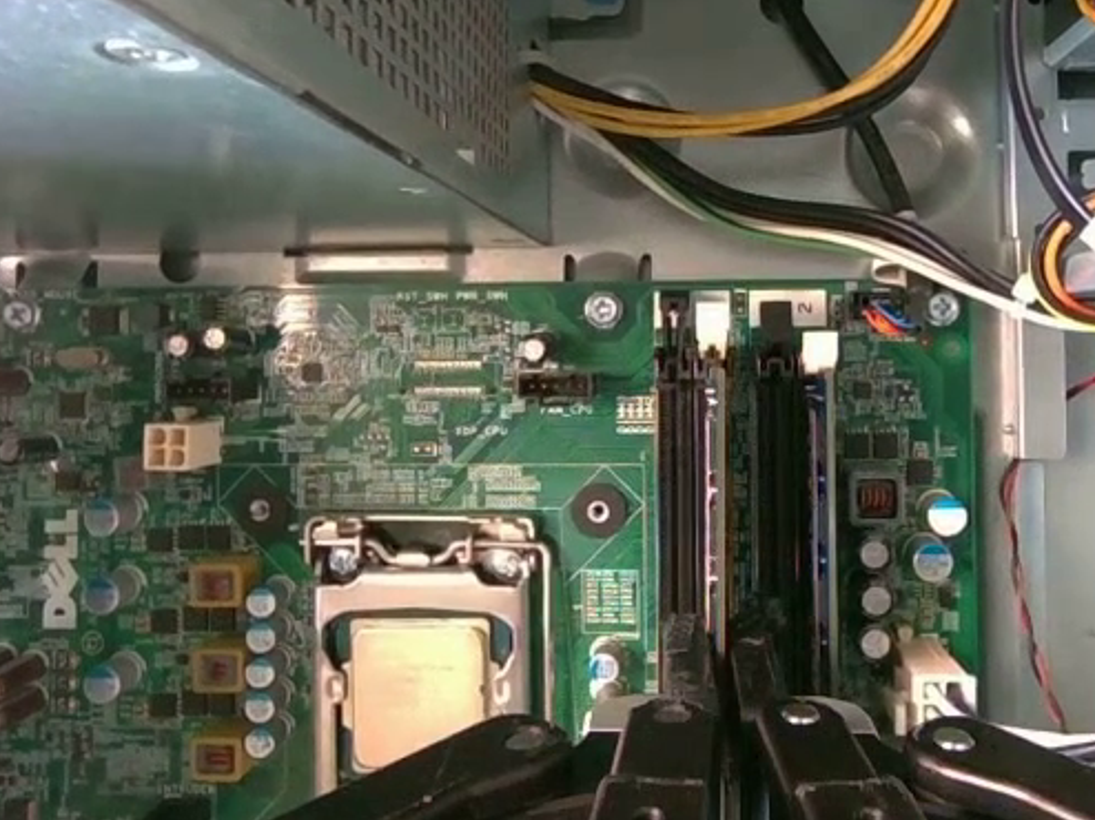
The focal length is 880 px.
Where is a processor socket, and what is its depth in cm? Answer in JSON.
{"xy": [415, 674], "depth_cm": 18.4}
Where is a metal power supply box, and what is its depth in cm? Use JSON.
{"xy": [291, 9], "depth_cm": 7.6}
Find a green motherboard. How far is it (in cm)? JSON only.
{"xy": [448, 433], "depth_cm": 19.2}
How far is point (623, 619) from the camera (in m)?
0.188
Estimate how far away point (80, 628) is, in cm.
19.4
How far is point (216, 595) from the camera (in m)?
0.186
